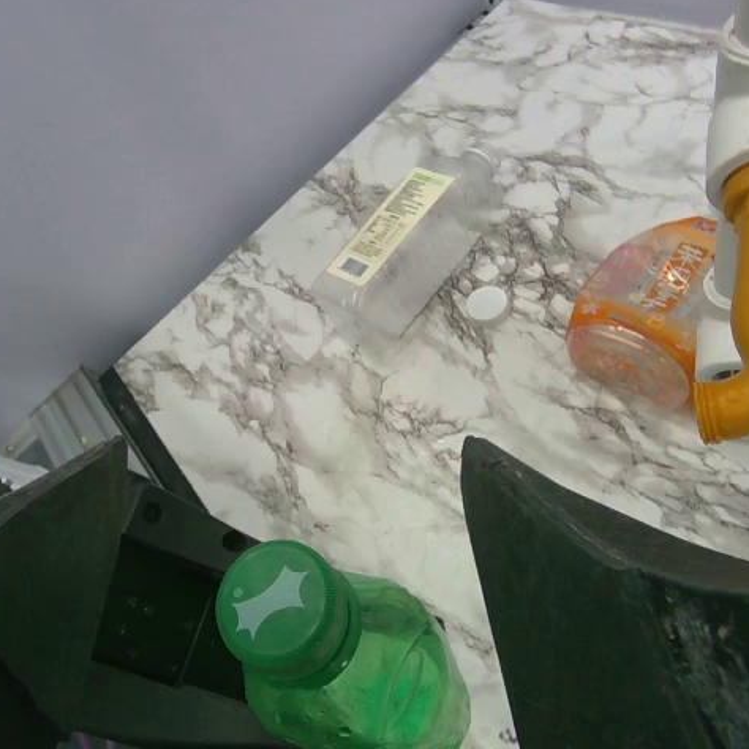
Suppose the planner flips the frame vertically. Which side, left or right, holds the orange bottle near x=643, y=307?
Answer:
Right
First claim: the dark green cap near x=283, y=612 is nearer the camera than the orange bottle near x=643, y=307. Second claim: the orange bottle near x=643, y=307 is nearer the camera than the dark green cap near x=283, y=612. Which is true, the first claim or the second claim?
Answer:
The first claim
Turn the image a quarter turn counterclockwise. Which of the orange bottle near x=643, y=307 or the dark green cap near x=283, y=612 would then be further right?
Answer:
The dark green cap
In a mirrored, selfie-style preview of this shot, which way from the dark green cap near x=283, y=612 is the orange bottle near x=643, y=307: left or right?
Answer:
Left
